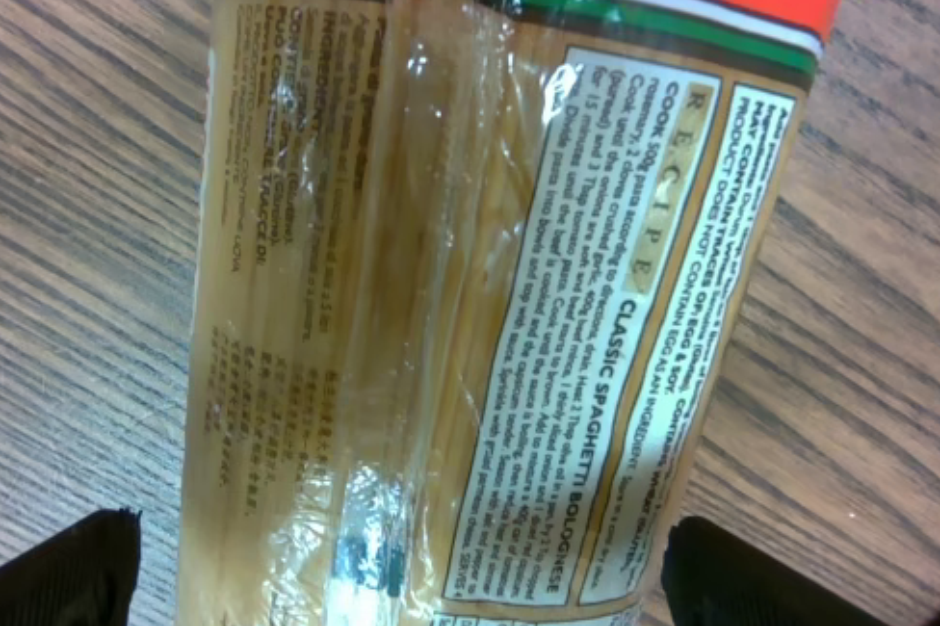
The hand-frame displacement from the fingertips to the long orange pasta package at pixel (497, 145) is 1.1 centimeters to the right, 6.0 centimeters up and 0.1 centimeters back.
